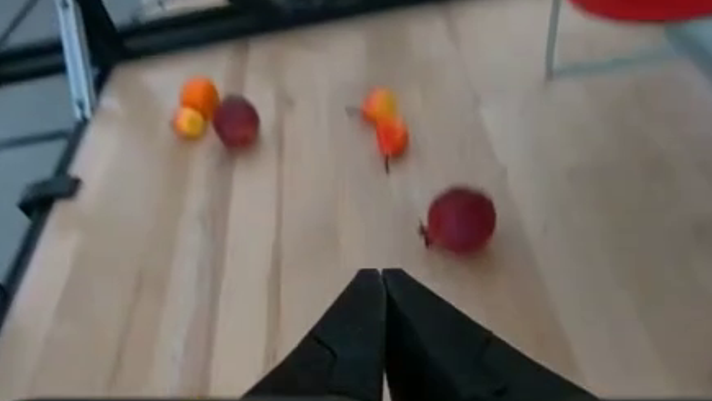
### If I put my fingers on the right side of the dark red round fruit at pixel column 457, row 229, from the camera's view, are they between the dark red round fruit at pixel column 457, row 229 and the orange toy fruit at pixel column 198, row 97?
no

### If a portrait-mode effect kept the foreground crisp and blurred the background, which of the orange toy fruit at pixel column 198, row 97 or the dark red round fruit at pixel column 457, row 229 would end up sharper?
the dark red round fruit

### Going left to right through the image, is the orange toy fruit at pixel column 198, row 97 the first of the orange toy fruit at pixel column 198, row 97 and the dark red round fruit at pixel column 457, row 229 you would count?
yes

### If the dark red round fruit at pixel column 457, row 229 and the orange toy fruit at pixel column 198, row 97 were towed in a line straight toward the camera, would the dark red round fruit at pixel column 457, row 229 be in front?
yes

